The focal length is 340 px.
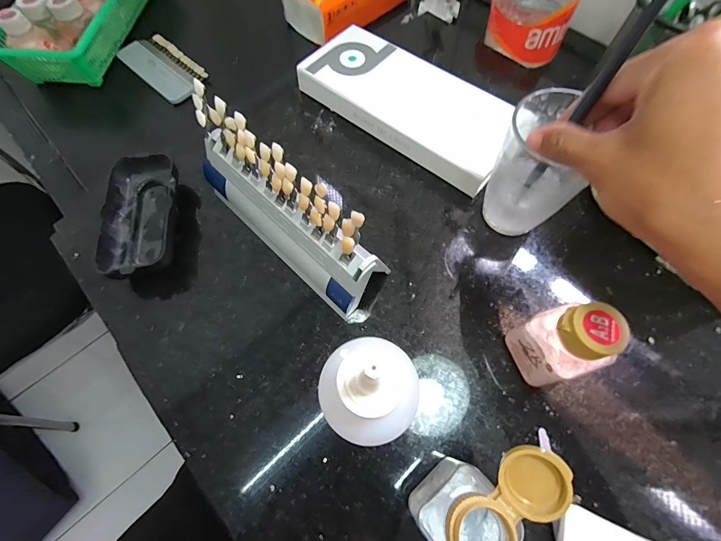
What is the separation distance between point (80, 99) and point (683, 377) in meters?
0.739

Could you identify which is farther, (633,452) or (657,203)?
(633,452)

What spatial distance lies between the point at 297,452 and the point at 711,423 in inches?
10.85

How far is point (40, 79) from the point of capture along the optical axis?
0.466m

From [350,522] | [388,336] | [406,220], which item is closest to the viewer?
[350,522]

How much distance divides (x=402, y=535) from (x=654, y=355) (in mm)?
215

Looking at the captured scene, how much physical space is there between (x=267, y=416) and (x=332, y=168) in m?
0.218

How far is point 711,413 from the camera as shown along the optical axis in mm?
226

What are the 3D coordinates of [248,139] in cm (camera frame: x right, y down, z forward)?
(-7.5, -8.7, 22.3)

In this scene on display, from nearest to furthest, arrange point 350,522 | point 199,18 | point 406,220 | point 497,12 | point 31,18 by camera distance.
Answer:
1. point 350,522
2. point 406,220
3. point 497,12
4. point 31,18
5. point 199,18

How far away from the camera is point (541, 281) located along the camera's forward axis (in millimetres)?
267

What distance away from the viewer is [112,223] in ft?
0.896

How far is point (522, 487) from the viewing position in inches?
6.07

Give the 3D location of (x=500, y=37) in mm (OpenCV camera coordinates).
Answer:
(158, -263, 378)

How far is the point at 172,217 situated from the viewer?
27.0cm

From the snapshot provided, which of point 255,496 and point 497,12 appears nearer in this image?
point 255,496

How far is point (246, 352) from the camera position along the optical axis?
245 millimetres

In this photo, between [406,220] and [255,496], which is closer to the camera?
[255,496]

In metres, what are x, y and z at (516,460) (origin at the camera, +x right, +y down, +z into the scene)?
(0.073, 0.089, 0.157)

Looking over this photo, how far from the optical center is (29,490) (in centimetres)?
78.3

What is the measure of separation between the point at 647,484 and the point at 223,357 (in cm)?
29.0

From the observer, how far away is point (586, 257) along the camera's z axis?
0.280 m

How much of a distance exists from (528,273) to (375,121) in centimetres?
19.2
